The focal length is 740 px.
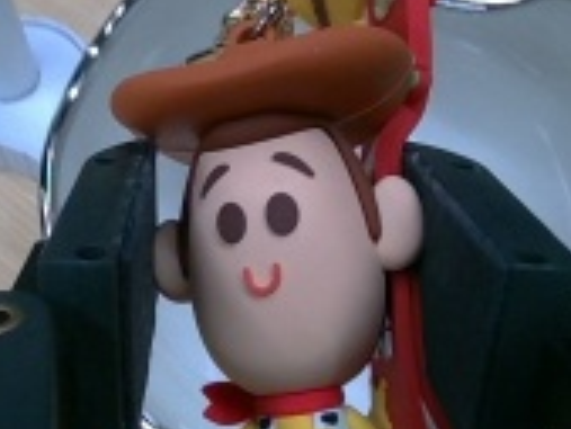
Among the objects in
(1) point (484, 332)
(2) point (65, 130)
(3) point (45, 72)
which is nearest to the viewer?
(1) point (484, 332)

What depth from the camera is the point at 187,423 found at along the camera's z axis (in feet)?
0.482

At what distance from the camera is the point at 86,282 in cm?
7.3

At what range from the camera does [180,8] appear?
16.6cm

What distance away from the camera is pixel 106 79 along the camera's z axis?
161 millimetres

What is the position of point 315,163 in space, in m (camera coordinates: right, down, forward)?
(0.003, -0.006, 0.088)

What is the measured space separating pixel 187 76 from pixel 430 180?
3.3 cm

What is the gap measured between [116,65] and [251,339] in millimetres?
98

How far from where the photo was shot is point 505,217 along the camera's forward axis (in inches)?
3.26

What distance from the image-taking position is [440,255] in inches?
3.45

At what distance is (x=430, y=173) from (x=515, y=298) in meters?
0.025

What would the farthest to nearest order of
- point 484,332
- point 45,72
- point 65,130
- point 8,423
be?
1. point 45,72
2. point 65,130
3. point 484,332
4. point 8,423

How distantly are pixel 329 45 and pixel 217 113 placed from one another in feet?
0.051

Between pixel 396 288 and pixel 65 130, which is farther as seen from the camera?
pixel 65 130

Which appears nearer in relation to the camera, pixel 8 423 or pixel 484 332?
pixel 8 423

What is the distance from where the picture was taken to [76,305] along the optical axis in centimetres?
7.3

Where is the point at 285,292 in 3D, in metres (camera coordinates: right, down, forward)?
(0.000, 0.009, 0.084)

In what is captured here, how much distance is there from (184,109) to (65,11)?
0.741 feet

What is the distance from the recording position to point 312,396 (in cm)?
8.4

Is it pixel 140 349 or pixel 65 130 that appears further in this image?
pixel 65 130

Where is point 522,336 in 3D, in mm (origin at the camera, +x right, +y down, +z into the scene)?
(23, 12, 75)

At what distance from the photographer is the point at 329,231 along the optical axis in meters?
0.087

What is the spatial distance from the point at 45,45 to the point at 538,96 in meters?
0.171
